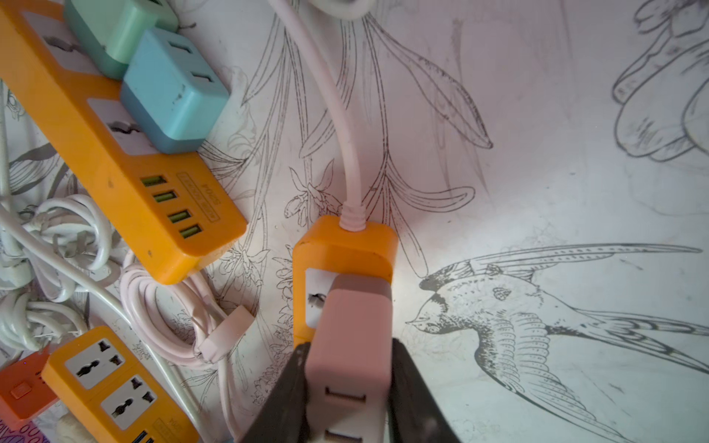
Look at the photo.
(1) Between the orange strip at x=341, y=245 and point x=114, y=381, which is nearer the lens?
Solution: Pretty sure it's the orange strip at x=341, y=245.
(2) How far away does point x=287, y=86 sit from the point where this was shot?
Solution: About 13.3 cm.
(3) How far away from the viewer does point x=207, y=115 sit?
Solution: 13.9 cm from the camera.
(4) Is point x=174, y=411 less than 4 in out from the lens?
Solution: no
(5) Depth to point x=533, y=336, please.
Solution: It's roughly 12.9 cm from the lens.
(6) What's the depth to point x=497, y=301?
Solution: 13.0 cm or so.
